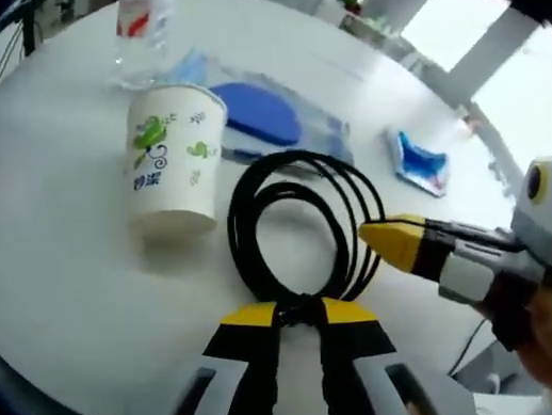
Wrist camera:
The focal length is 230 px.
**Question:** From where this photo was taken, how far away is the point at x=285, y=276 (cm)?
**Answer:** 15.6 cm

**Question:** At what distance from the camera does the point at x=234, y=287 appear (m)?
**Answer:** 0.140 m

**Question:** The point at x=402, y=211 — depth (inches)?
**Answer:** 9.5 in

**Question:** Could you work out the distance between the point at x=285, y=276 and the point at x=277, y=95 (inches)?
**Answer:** 7.8 in

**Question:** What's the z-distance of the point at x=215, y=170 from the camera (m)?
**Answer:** 0.128 m

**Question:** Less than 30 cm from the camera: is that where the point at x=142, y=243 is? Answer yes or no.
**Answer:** Yes

